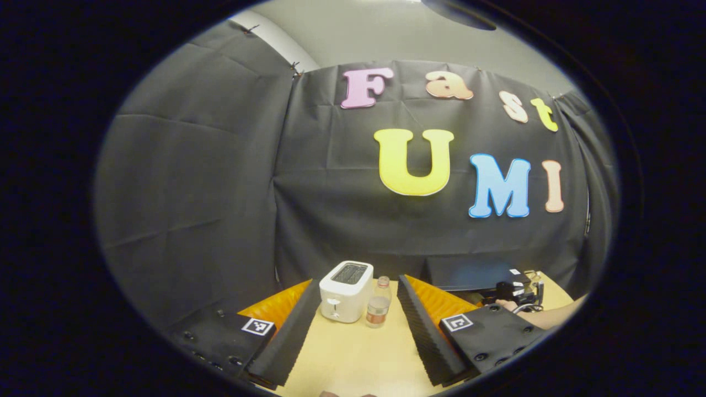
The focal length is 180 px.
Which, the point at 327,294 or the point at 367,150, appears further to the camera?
the point at 367,150

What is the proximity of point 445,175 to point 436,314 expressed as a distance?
71.3 cm

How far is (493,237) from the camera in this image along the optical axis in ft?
2.00

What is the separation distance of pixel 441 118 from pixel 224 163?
37.80 inches

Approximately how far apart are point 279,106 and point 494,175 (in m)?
1.14

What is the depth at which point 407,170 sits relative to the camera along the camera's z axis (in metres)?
0.73

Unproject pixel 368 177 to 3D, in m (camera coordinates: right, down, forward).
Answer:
(0.067, -0.121, 0.754)

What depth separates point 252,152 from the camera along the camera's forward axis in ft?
2.13

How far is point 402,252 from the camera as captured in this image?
733 mm

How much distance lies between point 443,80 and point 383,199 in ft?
2.73

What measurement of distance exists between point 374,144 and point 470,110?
1.791 feet

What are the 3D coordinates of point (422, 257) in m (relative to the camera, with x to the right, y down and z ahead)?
(0.309, 0.285, 0.712)

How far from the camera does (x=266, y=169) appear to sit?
28.90 inches

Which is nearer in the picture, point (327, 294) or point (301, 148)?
point (327, 294)

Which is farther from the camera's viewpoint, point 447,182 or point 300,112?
point 300,112

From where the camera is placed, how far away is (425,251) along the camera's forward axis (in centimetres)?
70.6

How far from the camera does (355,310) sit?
1.437 ft

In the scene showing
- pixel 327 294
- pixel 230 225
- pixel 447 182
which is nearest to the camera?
pixel 327 294

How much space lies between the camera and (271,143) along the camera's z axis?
748 millimetres

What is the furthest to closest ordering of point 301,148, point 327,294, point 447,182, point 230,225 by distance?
point 301,148, point 447,182, point 230,225, point 327,294

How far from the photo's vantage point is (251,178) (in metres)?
0.66

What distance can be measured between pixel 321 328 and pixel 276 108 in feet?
3.63

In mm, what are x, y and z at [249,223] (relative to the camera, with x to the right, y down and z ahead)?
(-439, 104, 645)
